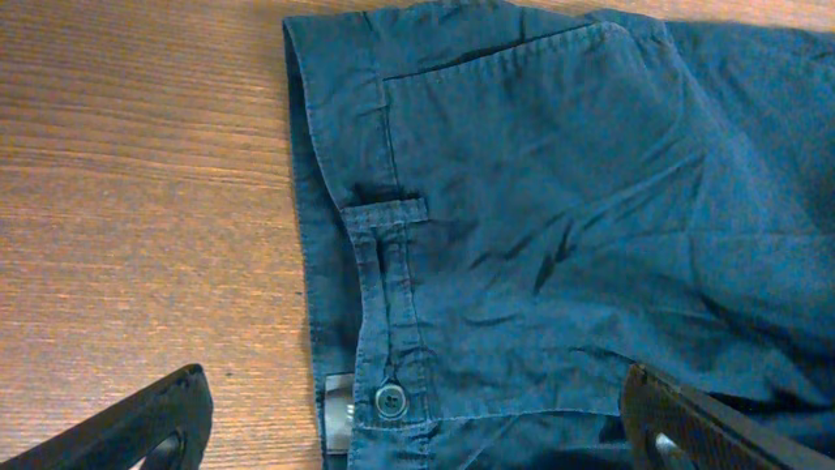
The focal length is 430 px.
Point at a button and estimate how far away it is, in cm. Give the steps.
Location: (389, 398)
Endpoints: (390, 384), (390, 418)
Size in the image = 418 − 384 = 34 px
Real size ≈ 1.7 cm
Distance = focal length × real size ÷ size in the image = 430 × 1.7 ÷ 34 = 21.5 cm
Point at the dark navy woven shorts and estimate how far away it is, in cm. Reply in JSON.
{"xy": [564, 169], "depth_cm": 24.8}
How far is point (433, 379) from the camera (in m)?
0.219
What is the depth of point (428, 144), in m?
0.233
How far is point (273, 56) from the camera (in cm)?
23.0
